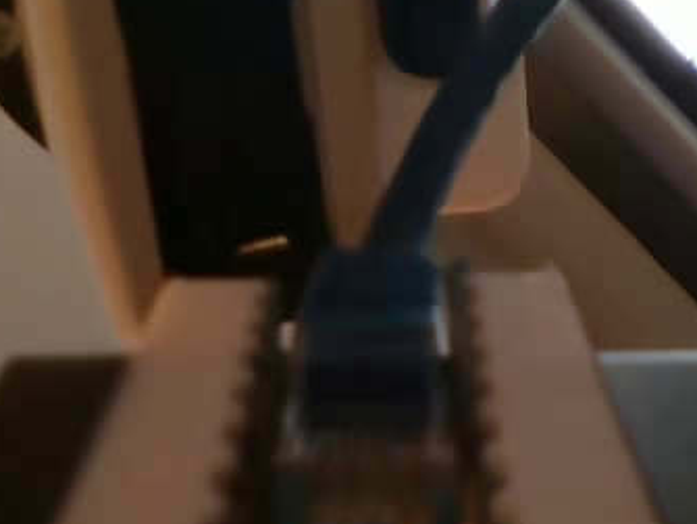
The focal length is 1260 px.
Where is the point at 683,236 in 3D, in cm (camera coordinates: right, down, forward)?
(66.9, -5.2, 252.2)

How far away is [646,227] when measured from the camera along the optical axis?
2.561 m

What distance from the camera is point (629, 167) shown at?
2.547 meters

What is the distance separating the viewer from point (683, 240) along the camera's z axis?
2.524 m

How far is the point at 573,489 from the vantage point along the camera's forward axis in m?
0.083

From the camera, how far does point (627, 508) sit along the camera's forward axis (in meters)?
0.081

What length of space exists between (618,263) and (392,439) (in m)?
2.473

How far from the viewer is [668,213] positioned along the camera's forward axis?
252.2 centimetres

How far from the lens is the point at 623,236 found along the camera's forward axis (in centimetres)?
252.2

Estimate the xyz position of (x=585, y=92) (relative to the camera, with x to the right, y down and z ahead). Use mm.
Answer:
(480, -342, 2566)

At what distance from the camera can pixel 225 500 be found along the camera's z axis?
83 mm
